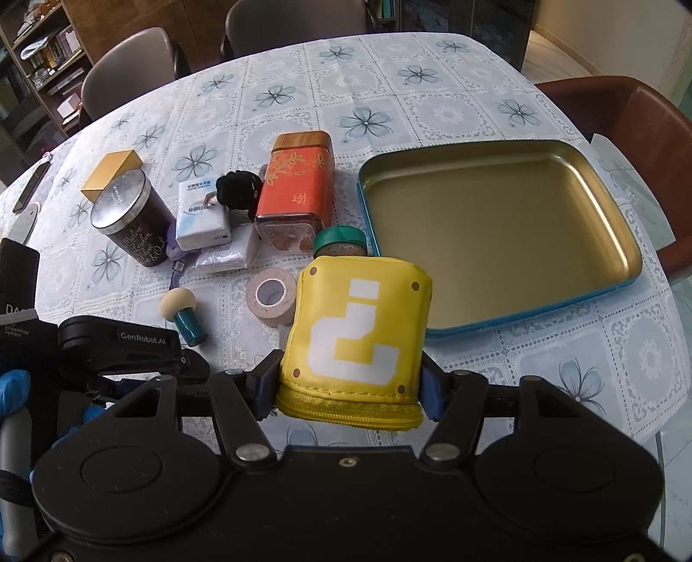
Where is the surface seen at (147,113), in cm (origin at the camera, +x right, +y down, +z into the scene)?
(-42.8, -36.0, 51.9)

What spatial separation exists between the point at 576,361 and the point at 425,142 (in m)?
0.313

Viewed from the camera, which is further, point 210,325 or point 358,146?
point 358,146

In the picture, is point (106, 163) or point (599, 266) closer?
point (599, 266)

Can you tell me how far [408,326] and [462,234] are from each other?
23.5 cm

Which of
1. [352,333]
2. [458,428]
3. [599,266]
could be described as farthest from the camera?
[599,266]

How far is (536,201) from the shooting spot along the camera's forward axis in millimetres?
326

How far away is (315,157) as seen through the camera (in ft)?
0.977

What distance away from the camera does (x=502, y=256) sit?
300 mm

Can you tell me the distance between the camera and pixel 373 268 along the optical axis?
0.115m

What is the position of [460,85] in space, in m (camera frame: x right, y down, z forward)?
(0.187, -0.331, 0.447)

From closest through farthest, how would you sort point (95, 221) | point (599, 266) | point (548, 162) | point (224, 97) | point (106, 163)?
point (95, 221), point (599, 266), point (548, 162), point (106, 163), point (224, 97)

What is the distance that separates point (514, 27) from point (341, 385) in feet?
7.521

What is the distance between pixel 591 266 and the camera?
0.284 meters

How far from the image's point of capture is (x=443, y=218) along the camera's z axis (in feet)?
1.066

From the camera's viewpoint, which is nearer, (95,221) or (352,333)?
(352,333)

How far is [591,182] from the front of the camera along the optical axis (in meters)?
0.312

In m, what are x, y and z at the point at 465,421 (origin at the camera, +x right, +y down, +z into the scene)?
(0.027, 0.033, 0.067)

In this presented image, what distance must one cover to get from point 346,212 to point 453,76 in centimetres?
36.3

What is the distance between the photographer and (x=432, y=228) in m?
0.321

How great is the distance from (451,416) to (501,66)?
0.678m

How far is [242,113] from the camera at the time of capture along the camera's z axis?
1.494 feet

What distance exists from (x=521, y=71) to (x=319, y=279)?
2.573m
